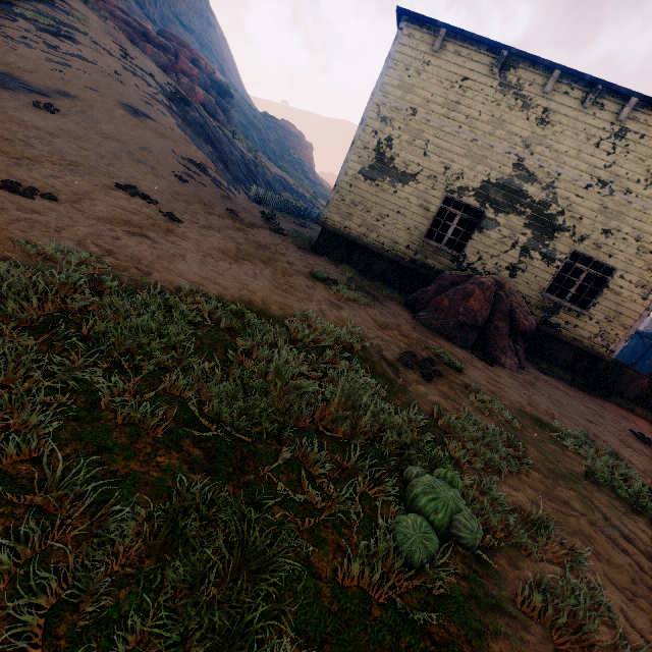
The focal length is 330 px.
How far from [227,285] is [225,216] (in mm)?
6696

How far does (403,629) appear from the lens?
1.34 metres

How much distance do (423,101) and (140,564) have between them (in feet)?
39.0

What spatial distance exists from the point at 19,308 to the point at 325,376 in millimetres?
2331

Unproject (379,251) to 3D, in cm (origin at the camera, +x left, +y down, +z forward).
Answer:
(-177, -248, 1080)

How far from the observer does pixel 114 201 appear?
225 inches

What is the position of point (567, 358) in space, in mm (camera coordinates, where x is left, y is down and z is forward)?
(-7625, 1011, 10273)

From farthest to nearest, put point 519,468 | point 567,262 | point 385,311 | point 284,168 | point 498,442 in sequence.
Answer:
point 284,168 → point 567,262 → point 385,311 → point 498,442 → point 519,468

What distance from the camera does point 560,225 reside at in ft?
31.1

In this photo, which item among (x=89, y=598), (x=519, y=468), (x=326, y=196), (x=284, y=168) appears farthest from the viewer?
(x=326, y=196)

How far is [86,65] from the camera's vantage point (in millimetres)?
13477

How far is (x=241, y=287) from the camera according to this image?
4.52 m

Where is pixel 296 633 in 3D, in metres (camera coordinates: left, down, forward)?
(0.10, 1.11, 1.18)

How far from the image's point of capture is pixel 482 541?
2.01 m

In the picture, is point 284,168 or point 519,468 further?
point 284,168

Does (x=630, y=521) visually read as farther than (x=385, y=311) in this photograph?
No

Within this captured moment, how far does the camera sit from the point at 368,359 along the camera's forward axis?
4113mm

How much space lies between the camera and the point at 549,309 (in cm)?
1001

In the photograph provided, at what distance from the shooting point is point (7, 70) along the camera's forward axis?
32.8 feet

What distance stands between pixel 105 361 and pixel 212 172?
14233 mm

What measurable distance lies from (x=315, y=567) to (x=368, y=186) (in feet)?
35.4

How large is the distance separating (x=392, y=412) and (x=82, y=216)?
15.0ft

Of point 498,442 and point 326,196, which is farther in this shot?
point 326,196
